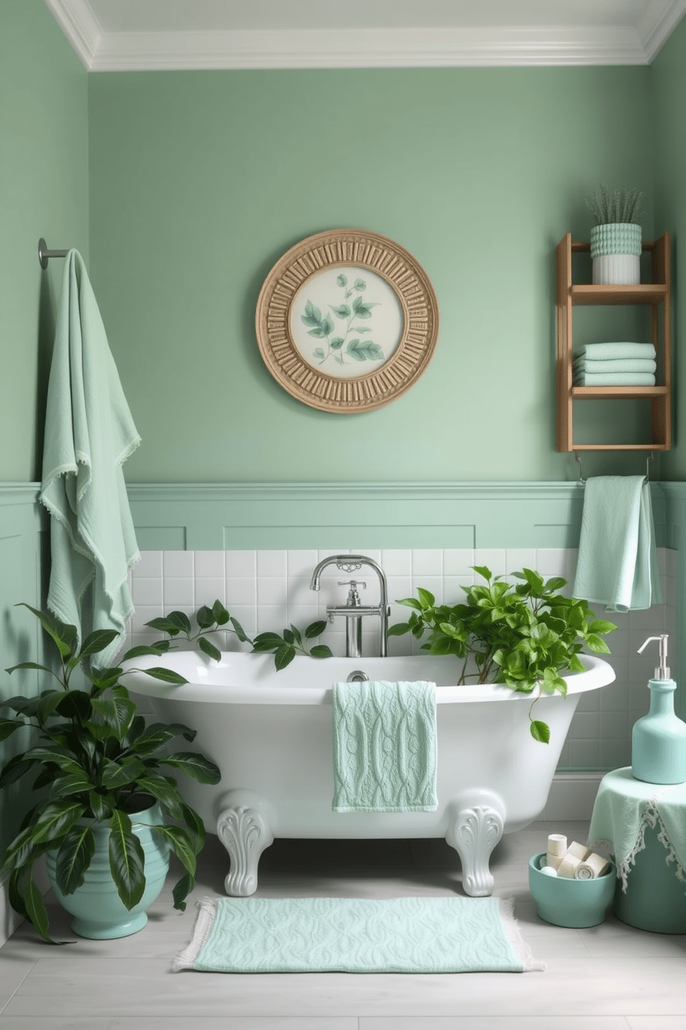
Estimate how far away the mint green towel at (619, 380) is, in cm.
299.6
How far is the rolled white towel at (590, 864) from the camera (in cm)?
235.2
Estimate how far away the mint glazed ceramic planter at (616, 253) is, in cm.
300.8
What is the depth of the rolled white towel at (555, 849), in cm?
238.9
